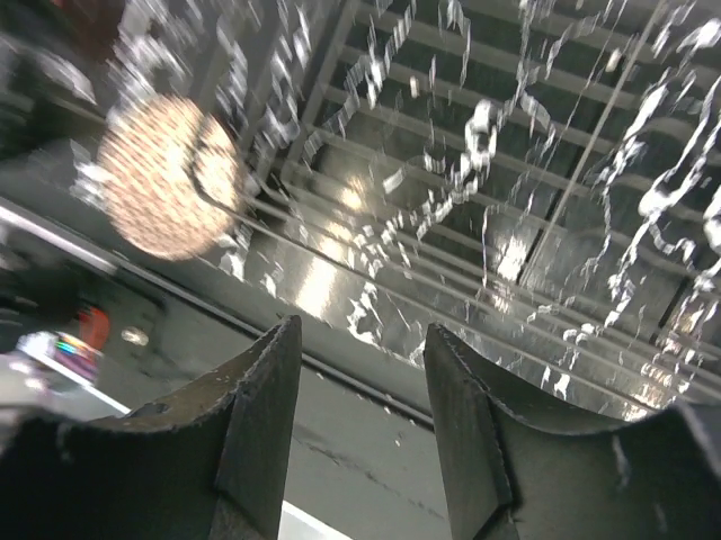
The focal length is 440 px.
Operator: Along the viewing direction, how far away is the spot at 417,120? I need it in cm. Use a full sentence.
Robot: The camera depth at the spot at 417,120 is 33.2 cm.
Operator: nearer the camera? the spot at 270,86 or the spot at 633,289
Use a full sentence.
Robot: Comparing the spot at 270,86 and the spot at 633,289, the smaller distance from the camera belongs to the spot at 633,289.
Operator: Which sits closer to the camera, the spot at 153,82 or the spot at 464,179, in this frame? Use a full sentence.
Robot: Of the spot at 153,82 and the spot at 464,179, the lower depth value goes to the spot at 464,179.
Operator: Say the depth of the spot at 584,77. I need it in cm. Use a full sentence.
Robot: The spot at 584,77 appears at a camera distance of 30.2 cm.
Operator: Could you estimate how far the spot at 106,61 is from the camera? I need it in cm. Use a full sentence.
Robot: The camera sees the spot at 106,61 at a depth of 39.5 cm.
Operator: How far would I have to move to get from the spot at 153,82 to the spot at 417,120 in a straight line? I need it in cm. Use a full sentence.
Robot: The real-world distance between the spot at 153,82 and the spot at 417,120 is approximately 23.8 cm.
Operator: Give an estimate of the distance between the spot at 584,77 and the spot at 106,61. I need it in cm. Use a full sentence.
Robot: The straight-line distance between the spot at 584,77 and the spot at 106,61 is 40.1 cm.
